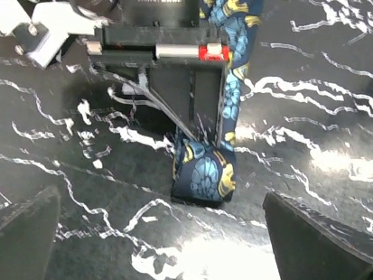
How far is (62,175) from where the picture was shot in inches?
11.47

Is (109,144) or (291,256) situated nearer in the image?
(291,256)

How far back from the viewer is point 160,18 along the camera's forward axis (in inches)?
9.32

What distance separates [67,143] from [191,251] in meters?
0.140

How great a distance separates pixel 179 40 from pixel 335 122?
0.173 m

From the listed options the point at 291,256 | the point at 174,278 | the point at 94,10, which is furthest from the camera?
the point at 94,10

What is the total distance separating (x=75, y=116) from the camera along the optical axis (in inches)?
12.39

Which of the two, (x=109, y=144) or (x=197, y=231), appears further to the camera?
(x=109, y=144)

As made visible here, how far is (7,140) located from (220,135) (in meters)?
0.186

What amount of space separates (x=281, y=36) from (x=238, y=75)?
0.240ft

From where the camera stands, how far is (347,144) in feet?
1.037

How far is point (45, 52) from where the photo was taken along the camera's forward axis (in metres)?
0.263

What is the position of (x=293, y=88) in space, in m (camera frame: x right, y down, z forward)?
(0.101, -0.048, 0.338)

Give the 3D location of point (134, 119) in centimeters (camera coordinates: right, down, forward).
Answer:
(-4.7, -1.8, 31.6)

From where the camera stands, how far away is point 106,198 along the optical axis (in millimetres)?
286

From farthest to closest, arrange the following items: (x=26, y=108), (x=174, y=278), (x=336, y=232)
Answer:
(x=26, y=108) → (x=174, y=278) → (x=336, y=232)

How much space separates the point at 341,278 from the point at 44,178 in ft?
0.843

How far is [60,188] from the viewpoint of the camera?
287mm

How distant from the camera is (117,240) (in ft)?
0.893

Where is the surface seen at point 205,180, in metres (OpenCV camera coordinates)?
(0.014, 0.030, 0.262)

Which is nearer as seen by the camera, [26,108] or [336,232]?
[336,232]

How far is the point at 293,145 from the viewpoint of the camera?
313mm

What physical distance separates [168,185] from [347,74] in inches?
8.03
